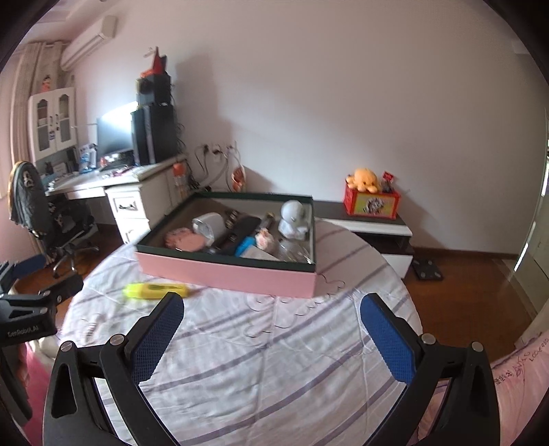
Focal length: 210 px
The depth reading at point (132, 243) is 0.392 m.
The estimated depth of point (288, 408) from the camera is 0.150 m.
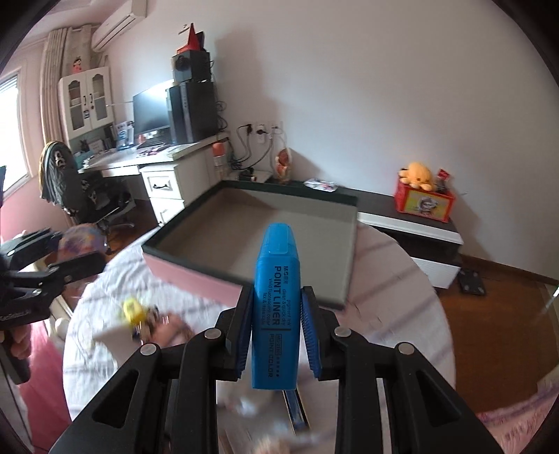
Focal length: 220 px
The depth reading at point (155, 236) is 0.292 m.
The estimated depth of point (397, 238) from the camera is 0.979 m.
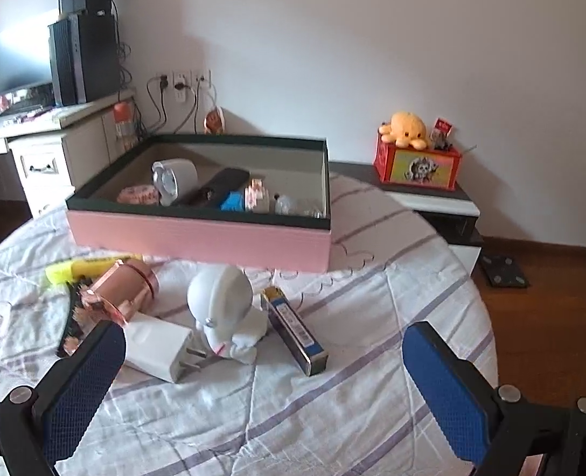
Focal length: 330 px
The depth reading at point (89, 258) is 0.307 m.
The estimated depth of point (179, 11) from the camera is 1.109 m.
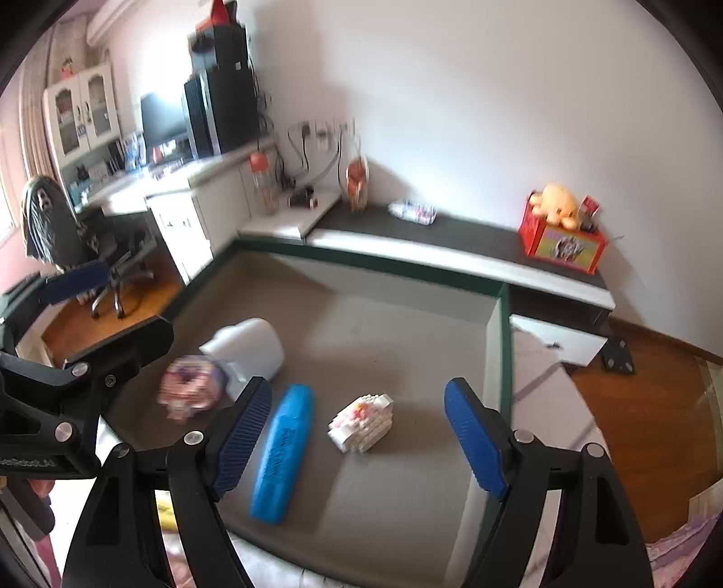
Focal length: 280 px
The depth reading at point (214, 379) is 0.195 m.
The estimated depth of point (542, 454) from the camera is 0.059 m.
